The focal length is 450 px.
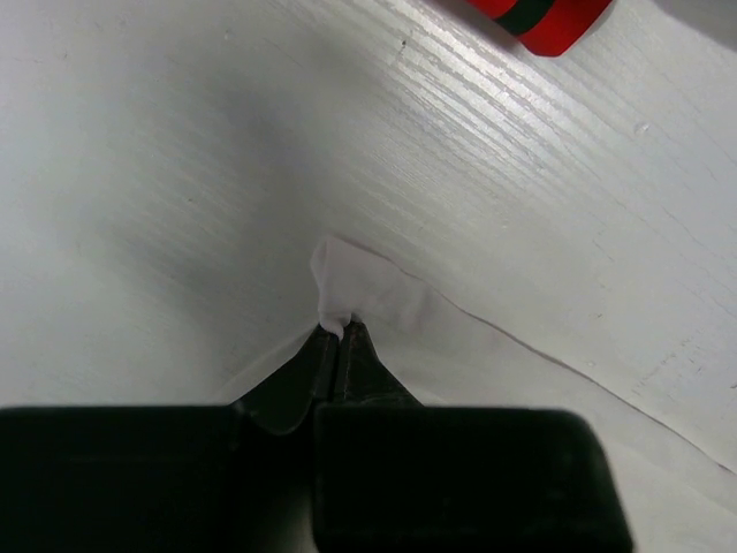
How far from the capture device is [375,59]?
0.116 metres

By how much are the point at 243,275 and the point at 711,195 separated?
5.65 inches

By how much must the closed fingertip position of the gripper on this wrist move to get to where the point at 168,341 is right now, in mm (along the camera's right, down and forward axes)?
(-59, 4, 2)

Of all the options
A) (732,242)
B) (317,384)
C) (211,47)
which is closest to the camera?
(317,384)

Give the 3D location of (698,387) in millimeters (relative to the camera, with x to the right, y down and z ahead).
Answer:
(125, 39, 165)

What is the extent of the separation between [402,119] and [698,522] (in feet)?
0.715

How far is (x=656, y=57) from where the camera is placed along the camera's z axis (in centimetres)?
11.7

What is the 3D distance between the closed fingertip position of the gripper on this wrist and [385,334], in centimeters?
1.4

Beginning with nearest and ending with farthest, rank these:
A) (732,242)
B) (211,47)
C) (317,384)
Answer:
(317,384) < (211,47) < (732,242)

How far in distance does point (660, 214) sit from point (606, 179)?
2.2 cm

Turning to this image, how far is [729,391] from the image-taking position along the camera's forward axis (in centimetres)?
16.6

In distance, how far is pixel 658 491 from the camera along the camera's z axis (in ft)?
0.620

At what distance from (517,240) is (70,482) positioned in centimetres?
13.0

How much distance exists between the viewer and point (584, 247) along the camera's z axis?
0.140 metres

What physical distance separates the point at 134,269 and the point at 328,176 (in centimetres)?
6.8

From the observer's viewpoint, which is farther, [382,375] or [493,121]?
[493,121]

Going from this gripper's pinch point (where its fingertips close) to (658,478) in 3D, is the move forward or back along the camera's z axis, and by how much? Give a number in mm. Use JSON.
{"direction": "forward", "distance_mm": 36}

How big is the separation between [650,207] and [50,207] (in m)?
0.178

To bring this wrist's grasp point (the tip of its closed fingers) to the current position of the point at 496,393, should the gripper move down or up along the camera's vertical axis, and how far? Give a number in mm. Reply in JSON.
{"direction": "down", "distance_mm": 24}

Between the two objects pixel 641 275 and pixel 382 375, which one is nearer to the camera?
pixel 382 375

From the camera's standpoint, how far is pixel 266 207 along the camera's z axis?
5.21 inches

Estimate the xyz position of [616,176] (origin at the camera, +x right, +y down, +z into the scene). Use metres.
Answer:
(0.075, -0.030, 0.131)

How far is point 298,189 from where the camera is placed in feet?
0.427

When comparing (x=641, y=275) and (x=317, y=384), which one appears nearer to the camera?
(x=317, y=384)

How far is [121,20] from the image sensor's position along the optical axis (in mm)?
111

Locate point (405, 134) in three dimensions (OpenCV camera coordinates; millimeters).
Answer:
(13, -40, 124)

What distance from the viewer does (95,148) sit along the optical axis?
12.4cm
